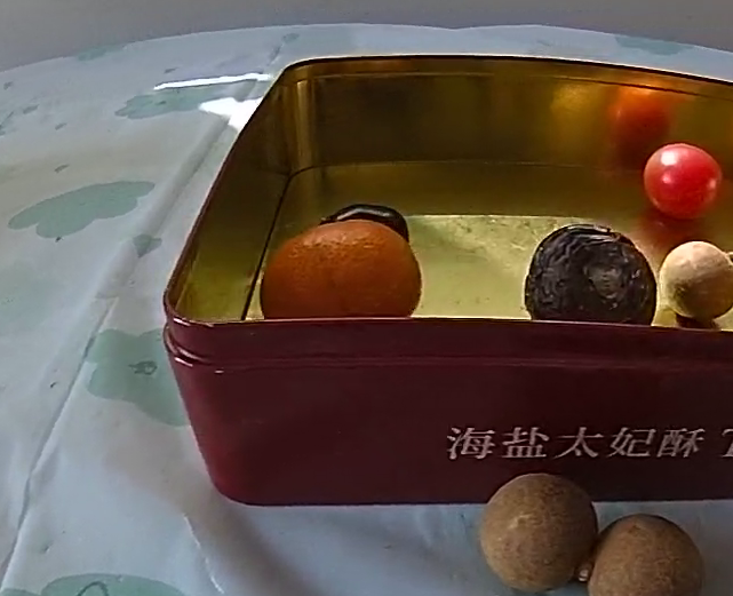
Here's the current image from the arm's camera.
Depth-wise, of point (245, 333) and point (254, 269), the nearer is point (245, 333).
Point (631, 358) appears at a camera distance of 12.7 cm.
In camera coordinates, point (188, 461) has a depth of 17.0 cm.
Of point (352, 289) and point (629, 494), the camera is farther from point (352, 289).
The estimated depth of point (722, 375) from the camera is 12.7 cm.
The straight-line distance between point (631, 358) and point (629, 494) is 4.2 cm.
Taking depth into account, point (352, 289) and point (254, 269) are 6.0 cm apart.
